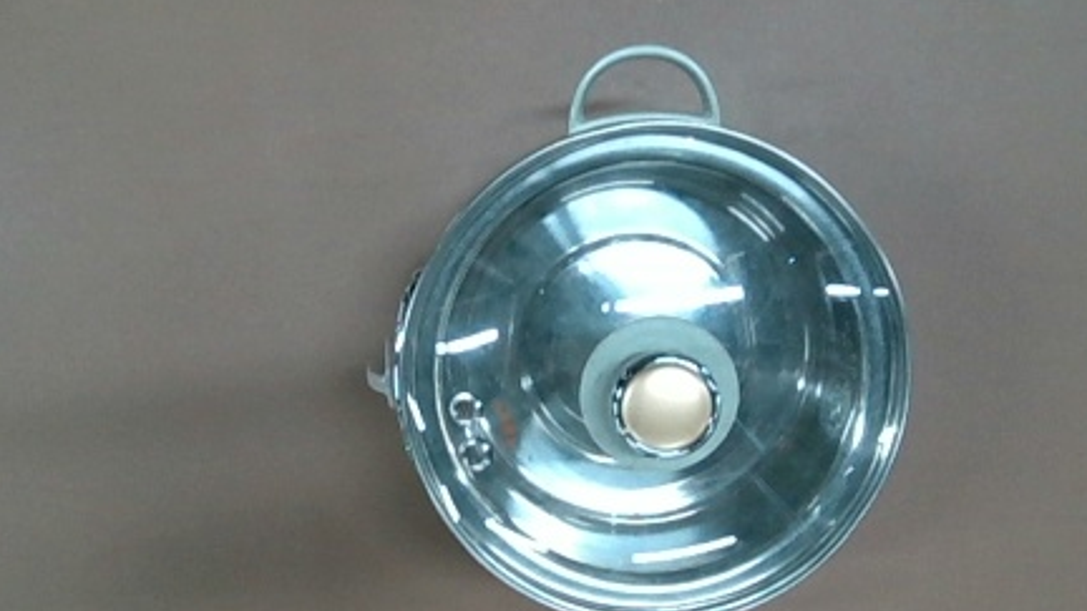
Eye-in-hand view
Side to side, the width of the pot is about 24.4 cm.
